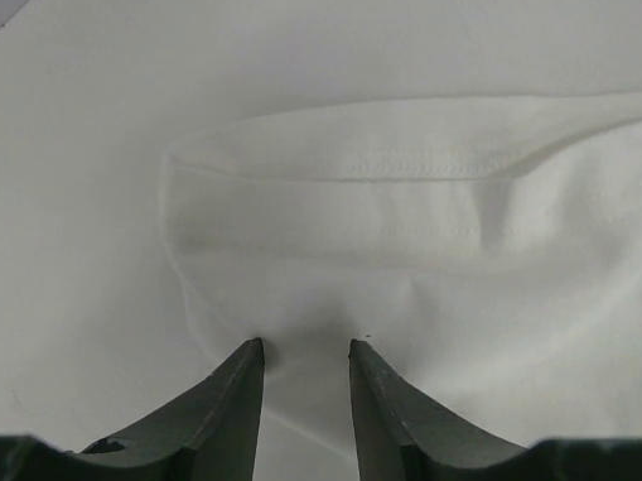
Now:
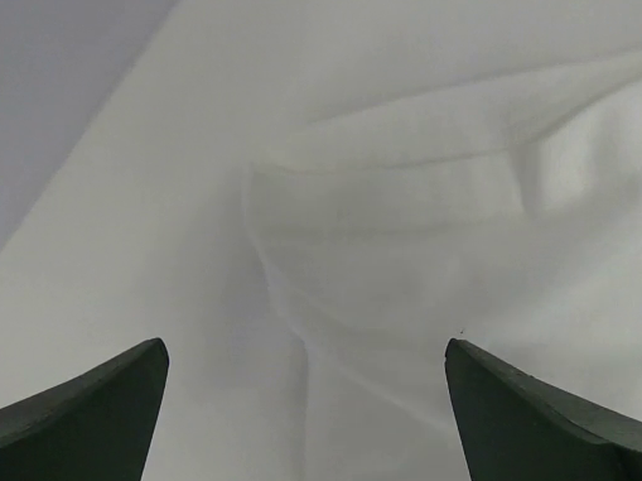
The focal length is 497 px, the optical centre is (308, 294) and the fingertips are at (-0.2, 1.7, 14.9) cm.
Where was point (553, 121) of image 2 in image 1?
[526, 157]
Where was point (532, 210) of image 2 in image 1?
[492, 248]
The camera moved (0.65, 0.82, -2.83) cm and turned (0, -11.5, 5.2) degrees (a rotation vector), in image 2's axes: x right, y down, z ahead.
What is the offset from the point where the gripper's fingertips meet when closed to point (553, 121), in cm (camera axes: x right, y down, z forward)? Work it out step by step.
Same point in image 1: (526, 157)
Lens distortion: small
With the camera's turn undone = (526, 157) rotated by (0, 11.5, -5.2) degrees = (642, 115)
Shift in x = 642 - 553 = 89 px
Pixels from centre = 642 - 308 = 334 px
Depth = (focal length · move right - pixels from centre · move ahead) / shift = (497 · 0.65 - 334 · (-2.83)) / 89 = (323.05 - (-945.22)) / 89 = 1268.27 / 89 = 14.3 cm
Right of the camera = (x - centre x) · depth / focal length = (553 - 308) · 14.3 / 497 = 7.0 cm
Down from the camera = (y - centre y) · depth / focal length = (121 - 294) · 14.3 / 497 = -5.0 cm
From the fingertips = (right, down, depth) - fingertips = (7.0, -5.0, 14.3) - (-0.2, 1.7, 14.9) = (7.2, -6.7, -0.6) cm
Would closing now pinch that exact spot? no
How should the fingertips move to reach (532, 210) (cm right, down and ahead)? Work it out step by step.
Same point in image 1: (492, 248)
Lens distortion: small
With the camera's turn undone = (492, 248) rotated by (0, 11.5, -5.2) degrees = (610, 220)
Shift in x = 610 - 532 = 78 px
Pixels from centre = 610 - 308 = 302 px
Depth = (focal length · move right - pixels from centre · move ahead) / shift = (497 · 0.65 - 302 · (-2.83)) / 78 = (323.05 - (-854.66)) / 78 = 1177.71 / 78 = 15.1 cm
Right of the camera = (x - centre x) · depth / focal length = (532 - 308) · 15.1 / 497 = 6.8 cm
Down from the camera = (y - centre y) · depth / focal length = (210 - 294) · 15.1 / 497 = -2.6 cm
From the fingertips = (right, down, depth) - fingertips = (6.8, -2.6, 15.1) - (-0.2, 1.7, 14.9) = (7.0, -4.3, 0.2) cm
Would closing now pinch that exact spot? no
